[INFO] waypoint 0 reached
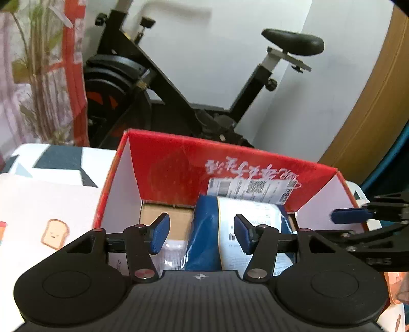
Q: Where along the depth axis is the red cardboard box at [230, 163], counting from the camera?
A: 221 mm
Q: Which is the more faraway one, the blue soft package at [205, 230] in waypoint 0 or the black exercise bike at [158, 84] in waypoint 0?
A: the black exercise bike
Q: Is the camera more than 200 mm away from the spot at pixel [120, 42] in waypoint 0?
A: yes
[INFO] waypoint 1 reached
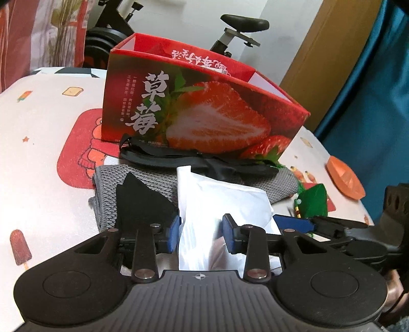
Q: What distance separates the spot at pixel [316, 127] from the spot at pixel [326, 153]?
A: 411 mm
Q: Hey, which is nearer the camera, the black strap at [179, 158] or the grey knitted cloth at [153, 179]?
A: the grey knitted cloth
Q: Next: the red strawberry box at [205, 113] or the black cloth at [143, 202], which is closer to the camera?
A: the black cloth
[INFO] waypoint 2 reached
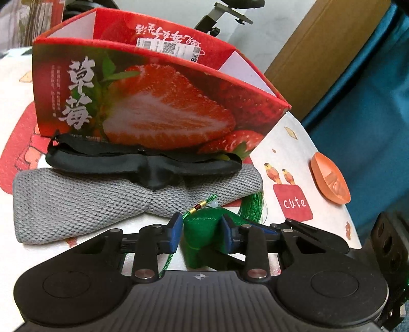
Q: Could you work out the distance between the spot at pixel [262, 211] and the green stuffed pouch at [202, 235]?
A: 151 mm
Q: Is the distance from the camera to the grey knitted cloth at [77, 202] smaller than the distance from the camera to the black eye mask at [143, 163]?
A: yes
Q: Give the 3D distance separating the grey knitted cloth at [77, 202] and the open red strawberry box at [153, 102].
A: 123 mm
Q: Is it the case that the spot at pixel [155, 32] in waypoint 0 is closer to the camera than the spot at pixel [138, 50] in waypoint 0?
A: no
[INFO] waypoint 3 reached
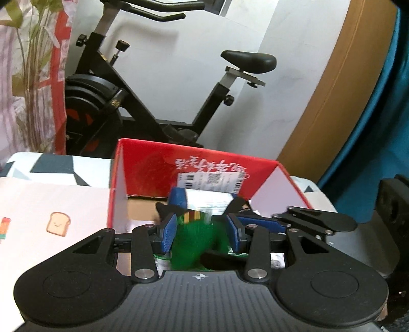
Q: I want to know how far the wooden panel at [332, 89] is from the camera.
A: 519 mm
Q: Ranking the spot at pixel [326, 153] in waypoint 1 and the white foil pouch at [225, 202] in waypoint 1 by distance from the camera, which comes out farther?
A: the spot at pixel [326, 153] in waypoint 1
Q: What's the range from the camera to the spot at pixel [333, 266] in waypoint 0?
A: 54 mm
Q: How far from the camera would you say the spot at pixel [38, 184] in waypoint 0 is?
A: 239 mm
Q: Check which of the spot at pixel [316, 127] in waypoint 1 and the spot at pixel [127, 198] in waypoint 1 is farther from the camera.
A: the spot at pixel [316, 127] in waypoint 1
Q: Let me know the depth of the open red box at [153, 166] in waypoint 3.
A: 302 mm
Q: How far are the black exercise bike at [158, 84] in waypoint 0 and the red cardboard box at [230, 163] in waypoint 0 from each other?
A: 580 mm
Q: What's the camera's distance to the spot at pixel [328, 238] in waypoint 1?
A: 188 mm
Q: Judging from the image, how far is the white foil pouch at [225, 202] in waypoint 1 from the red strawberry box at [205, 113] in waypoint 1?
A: 126 mm
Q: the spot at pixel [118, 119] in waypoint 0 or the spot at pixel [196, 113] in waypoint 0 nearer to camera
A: the spot at pixel [196, 113] in waypoint 0
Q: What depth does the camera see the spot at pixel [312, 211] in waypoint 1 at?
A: 249 mm
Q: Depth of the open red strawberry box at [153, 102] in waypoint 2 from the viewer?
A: 185 mm
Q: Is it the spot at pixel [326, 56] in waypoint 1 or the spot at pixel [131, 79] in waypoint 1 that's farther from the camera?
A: the spot at pixel [326, 56] in waypoint 1
